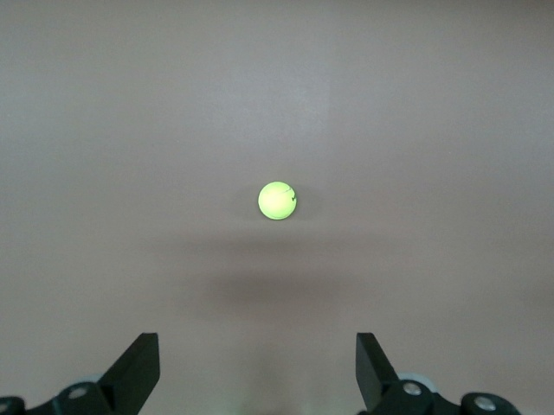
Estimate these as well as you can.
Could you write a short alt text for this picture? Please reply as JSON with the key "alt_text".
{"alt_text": "A bright yellow-green ball on a plain grey surface, with two black gripper fingers at the bottom edge"}
What's the distance to the yellow-green tennis ball @ (277,201) from the camera position? Answer in inches. Answer in JSON.
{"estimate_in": 21.5}
From this vantage point, how far off is the point at (74,104)? Answer in inches. Answer in JSON.
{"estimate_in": 21.5}
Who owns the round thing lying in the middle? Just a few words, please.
Can't tell from the photo.
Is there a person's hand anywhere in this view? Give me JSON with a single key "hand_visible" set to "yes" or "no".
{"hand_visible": "no"}
